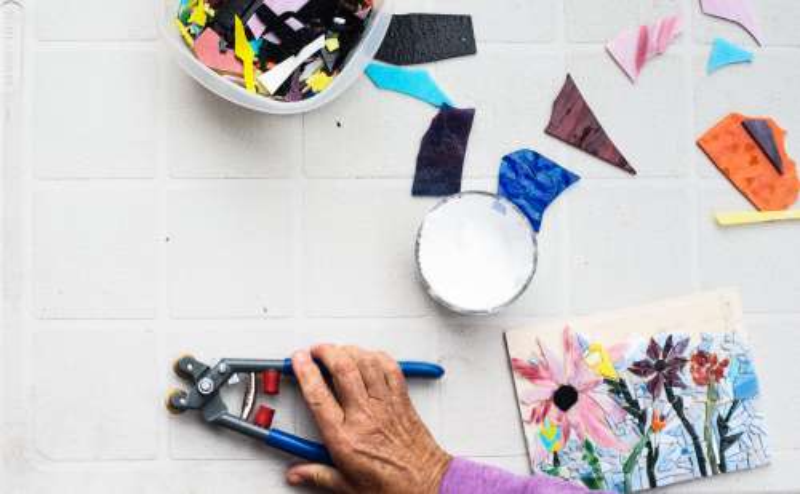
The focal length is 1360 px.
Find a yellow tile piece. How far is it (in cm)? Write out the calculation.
Location: (245, 55)
Edges: (236, 16), (253, 91)
Span in the image = √((253 - 236)² + (91 - 16)²) = 77 px
Real span ≈ 5.6 cm
Depth = focal length × real span / span in the image = 1360 × 5.6 / 77 = 98.9 cm
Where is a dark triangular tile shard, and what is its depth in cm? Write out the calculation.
Location: (583, 127)
Edges: (557, 98), (631, 173)
Span in the image = √((631 - 557)² + (173 - 98)²) = 105 px
Real span ≈ 7.8 cm
Depth = focal length × real span / span in the image = 1360 × 7.8 / 105 = 101.0 cm
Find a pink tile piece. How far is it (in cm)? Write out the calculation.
Location: (644, 43)
Edges: (616, 61), (682, 19)
Span in the image = √((682 - 616)² + (61 - 19)²) = 78 px
Real span ≈ 5.8 cm
Depth = focal length × real span / span in the image = 1360 × 5.8 / 78 = 101.1 cm
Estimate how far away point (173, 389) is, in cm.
98.5
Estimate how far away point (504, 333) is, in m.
1.00
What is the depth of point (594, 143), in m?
1.01
